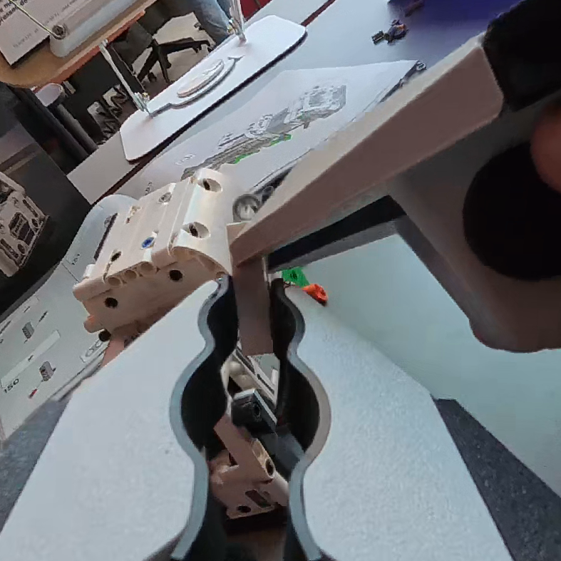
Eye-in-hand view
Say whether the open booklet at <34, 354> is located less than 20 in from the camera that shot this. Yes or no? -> Yes.
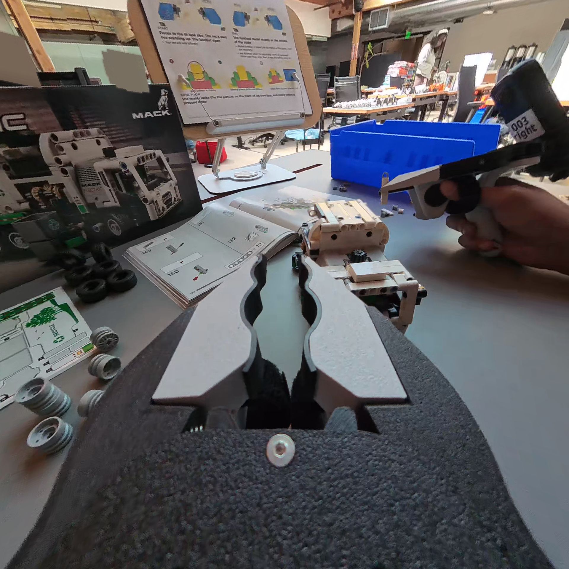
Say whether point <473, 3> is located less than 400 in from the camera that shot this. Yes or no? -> Yes.
